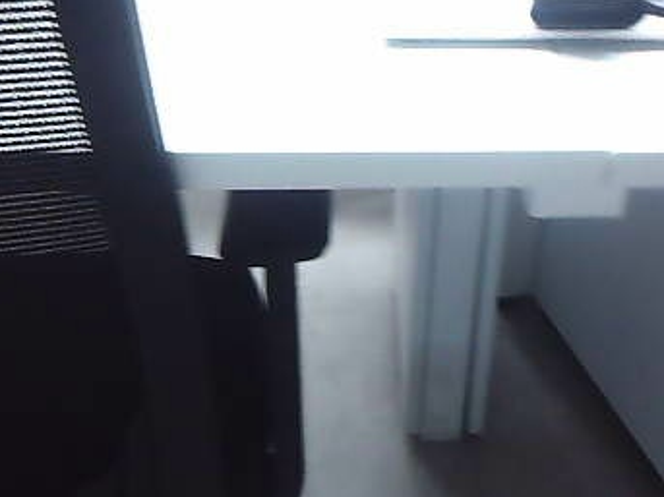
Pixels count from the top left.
Seen from the camera, the point at (105, 70) lies at a depth of 40.7 centimeters.
The direct distance between the point at (386, 368) and the point at (105, 70) works out to 123.0 centimeters.
Of the two, the point at (386, 368) and the point at (233, 465), the farther is the point at (386, 368).
In this image, the depth of the point at (372, 128) is roughly 52.5 centimeters.
